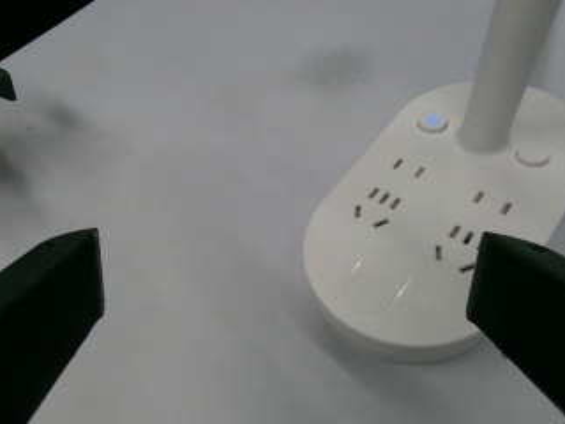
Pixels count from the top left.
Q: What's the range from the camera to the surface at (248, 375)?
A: Around 0.20 m.
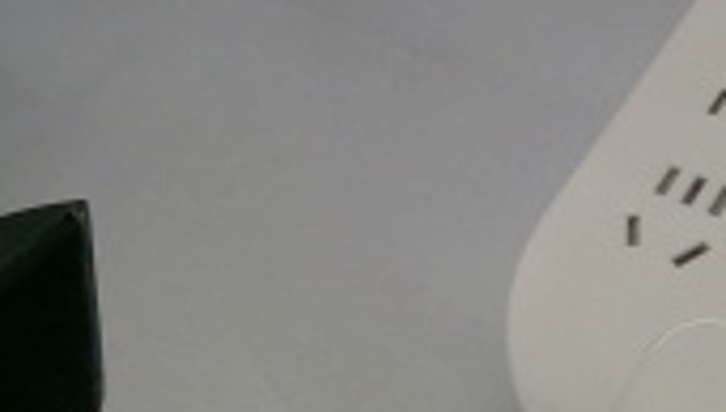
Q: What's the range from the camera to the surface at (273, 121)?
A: Around 0.30 m.
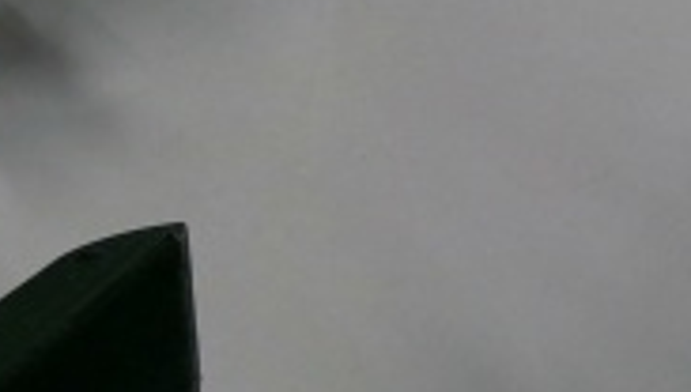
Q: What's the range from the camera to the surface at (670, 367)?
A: Around 0.17 m.
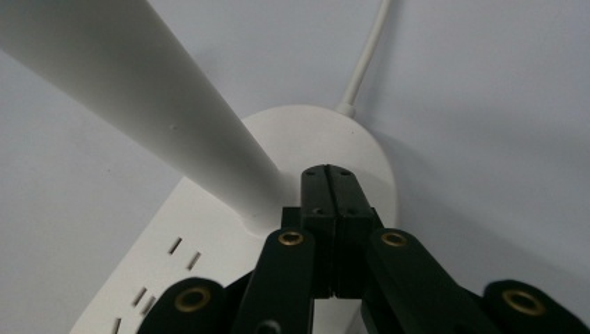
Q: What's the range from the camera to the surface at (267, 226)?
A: Around 0.10 m.
